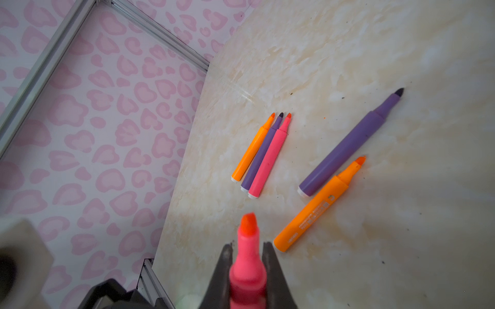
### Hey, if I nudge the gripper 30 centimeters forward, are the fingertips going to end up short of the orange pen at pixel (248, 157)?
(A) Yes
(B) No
B

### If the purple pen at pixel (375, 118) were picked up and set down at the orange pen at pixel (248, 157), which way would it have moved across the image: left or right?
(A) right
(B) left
B

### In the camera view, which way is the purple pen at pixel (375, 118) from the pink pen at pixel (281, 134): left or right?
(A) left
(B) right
B

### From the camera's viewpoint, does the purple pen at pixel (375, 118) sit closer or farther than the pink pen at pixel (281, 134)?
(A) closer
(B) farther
A

